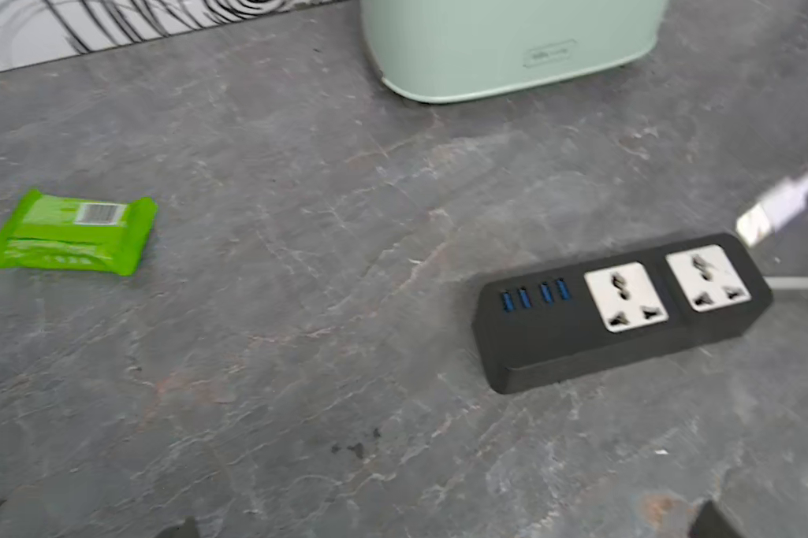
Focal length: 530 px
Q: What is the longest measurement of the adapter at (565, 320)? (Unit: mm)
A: about 163 millimeters
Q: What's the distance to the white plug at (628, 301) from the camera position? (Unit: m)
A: about 0.281 meters
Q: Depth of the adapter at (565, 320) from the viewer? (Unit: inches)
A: about 10.7 inches
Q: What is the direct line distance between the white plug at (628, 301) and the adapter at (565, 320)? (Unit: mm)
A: about 37 millimeters
